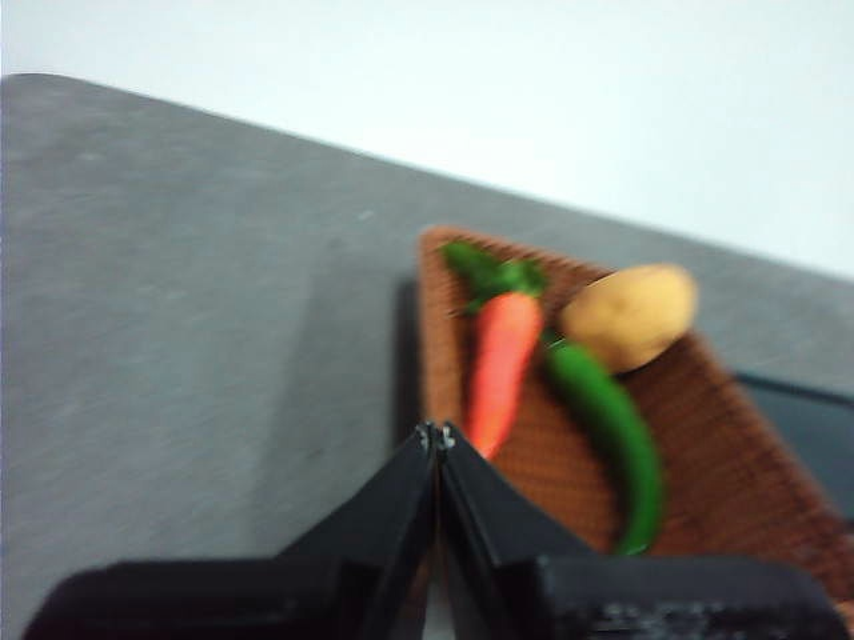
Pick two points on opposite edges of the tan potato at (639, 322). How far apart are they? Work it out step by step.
True span ~ 6.2 cm
Opposite edges: (608, 276), (660, 353)
Span in the image = sqrt((660 - 608)**2 + (353 - 276)**2) = 93 px
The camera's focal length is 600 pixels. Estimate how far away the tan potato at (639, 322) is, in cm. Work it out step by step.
Distance from the camera = focal length * true span / span in the image = 600 * 6.2 / 93 = 40.0 cm
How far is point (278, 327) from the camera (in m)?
0.381
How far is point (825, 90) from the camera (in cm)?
78.0
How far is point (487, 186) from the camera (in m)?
0.795
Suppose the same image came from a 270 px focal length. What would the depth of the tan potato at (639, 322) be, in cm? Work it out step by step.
Distance from the camera = focal length * true span / span in the image = 270 * 6.2 / 93 = 18.0 cm
